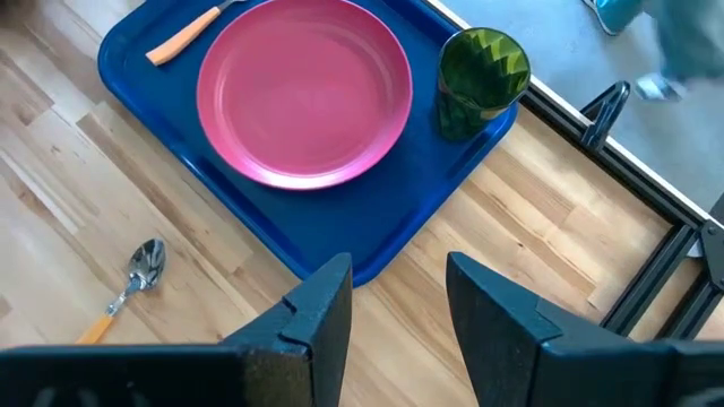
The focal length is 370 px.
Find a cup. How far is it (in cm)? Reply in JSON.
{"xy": [483, 69], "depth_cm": 39.5}
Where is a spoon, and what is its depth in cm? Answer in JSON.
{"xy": [147, 261], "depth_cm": 41.3}
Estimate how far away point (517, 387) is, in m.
0.067
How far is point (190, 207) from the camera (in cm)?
43.7
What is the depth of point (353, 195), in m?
0.443
